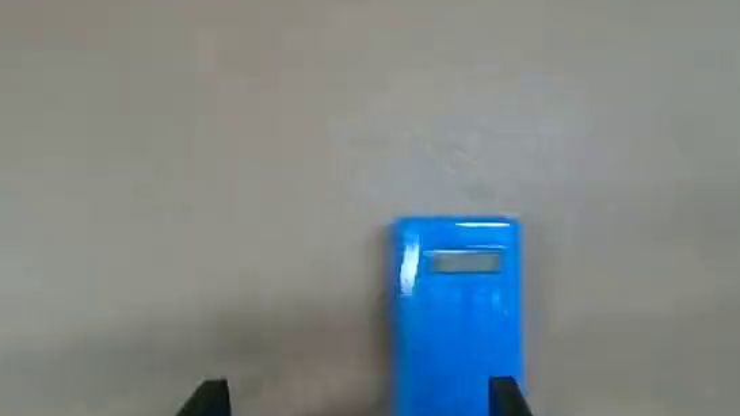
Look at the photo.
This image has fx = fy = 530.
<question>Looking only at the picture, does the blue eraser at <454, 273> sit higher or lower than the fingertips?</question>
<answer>The blue eraser at <454, 273> is higher in the picture.</answer>
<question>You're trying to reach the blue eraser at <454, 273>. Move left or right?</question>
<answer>Right, I think.</answer>
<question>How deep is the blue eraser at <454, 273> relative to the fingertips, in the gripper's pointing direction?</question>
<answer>Estimated 7.4 centimetres.</answer>
